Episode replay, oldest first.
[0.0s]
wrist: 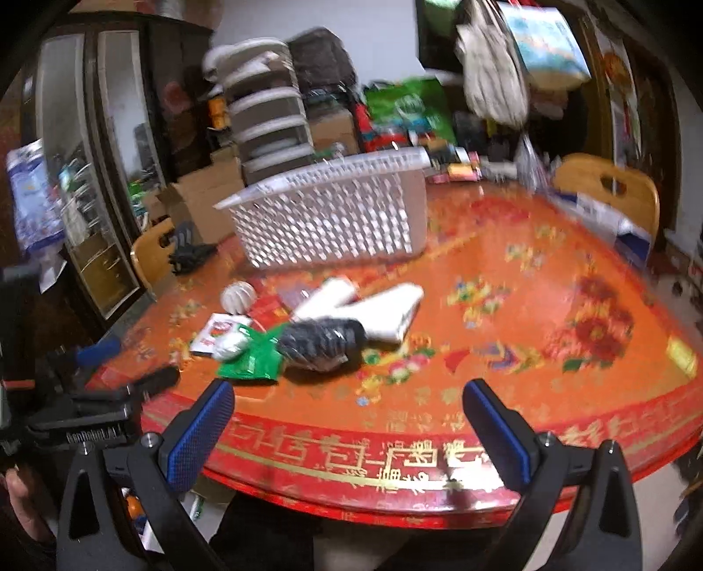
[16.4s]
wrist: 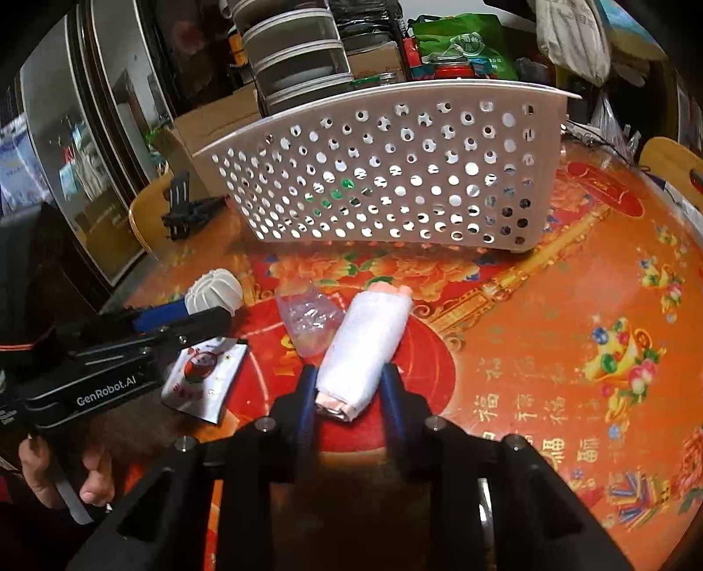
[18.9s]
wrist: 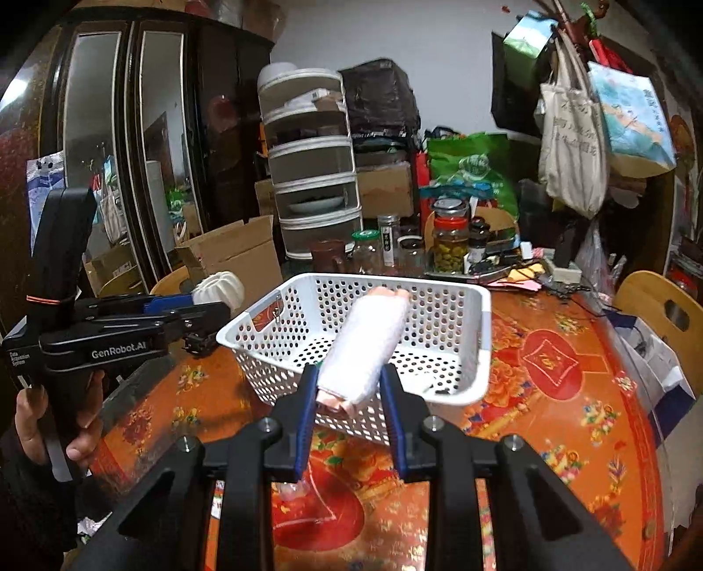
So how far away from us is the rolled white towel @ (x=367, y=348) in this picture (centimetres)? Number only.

12.5

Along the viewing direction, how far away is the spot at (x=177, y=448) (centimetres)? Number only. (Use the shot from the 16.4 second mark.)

6.1

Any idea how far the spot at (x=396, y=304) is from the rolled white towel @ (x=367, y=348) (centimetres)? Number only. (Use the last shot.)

3.2

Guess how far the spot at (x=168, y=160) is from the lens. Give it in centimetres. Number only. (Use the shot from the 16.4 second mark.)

41.1

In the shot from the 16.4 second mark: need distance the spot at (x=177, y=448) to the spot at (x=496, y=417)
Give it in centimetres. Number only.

13.4

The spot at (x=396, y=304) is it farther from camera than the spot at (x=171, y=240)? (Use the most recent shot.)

no

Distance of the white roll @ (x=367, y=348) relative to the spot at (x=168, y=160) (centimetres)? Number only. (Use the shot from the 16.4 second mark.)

57.3

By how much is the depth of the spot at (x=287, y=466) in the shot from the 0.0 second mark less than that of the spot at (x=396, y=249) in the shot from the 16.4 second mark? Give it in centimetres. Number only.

5.9

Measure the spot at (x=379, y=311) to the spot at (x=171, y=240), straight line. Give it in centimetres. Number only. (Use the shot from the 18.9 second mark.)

150.1

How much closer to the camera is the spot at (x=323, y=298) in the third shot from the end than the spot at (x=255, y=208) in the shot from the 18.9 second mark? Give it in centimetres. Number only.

96.0

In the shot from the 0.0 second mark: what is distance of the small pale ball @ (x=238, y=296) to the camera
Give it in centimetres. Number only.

30.4

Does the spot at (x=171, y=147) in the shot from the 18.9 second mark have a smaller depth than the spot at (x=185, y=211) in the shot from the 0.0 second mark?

no

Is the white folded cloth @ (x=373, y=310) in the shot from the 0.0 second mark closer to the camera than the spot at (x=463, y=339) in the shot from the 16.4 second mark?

no

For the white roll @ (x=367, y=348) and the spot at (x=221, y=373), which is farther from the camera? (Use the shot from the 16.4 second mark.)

spot at (x=221, y=373)

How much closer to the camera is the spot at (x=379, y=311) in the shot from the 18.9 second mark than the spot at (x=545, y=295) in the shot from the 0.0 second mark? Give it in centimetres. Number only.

8.9

